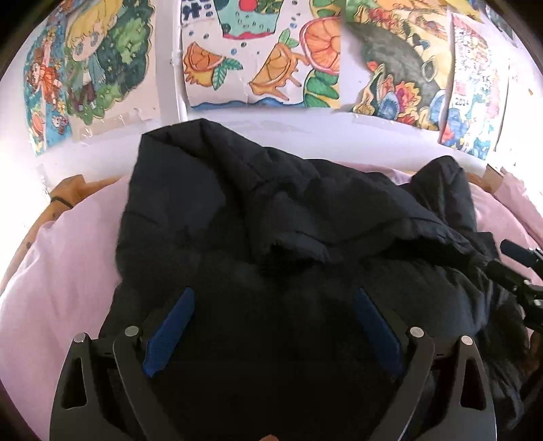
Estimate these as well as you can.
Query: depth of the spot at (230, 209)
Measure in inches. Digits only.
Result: 7.0
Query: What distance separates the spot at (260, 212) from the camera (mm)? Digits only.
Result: 162
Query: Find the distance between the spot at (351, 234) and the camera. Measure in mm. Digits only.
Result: 144
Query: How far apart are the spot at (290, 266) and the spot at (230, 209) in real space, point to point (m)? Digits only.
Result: 0.074
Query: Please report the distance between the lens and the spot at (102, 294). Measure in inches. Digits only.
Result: 5.7
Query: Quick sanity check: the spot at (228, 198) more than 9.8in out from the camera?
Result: nope
